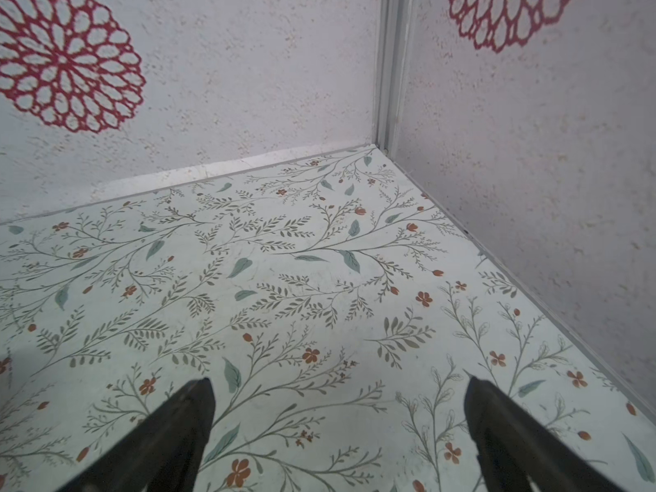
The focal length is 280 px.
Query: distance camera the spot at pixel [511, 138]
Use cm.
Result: It's roughly 32.0 cm from the lens.
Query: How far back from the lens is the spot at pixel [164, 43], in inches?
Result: 15.2 in from the camera.
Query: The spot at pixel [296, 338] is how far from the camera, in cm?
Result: It's 26.6 cm away.
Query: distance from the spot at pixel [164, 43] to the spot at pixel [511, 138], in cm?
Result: ~47.3 cm
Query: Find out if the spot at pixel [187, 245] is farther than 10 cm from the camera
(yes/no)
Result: yes
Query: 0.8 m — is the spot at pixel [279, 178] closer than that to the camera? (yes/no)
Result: yes
